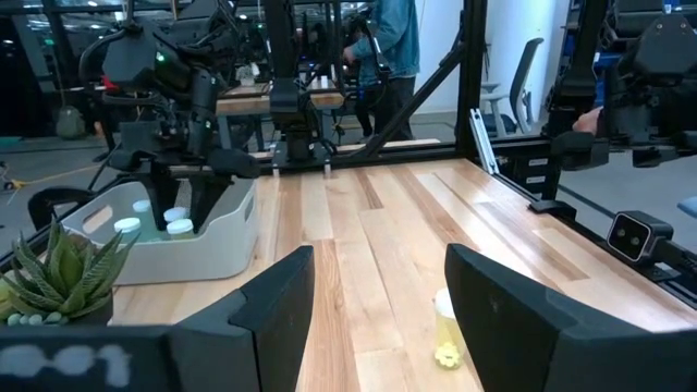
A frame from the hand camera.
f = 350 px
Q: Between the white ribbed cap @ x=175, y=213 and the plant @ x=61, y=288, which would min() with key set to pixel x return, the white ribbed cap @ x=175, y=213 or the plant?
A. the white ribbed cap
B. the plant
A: B
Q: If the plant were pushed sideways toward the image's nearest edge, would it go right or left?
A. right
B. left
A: B
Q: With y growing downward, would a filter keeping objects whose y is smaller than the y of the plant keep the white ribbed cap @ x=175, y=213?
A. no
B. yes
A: B
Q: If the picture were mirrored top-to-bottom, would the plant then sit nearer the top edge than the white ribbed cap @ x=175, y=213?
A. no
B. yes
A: B
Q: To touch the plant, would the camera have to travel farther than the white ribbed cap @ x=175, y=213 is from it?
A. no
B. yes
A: A
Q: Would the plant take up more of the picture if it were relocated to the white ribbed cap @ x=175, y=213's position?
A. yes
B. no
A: B
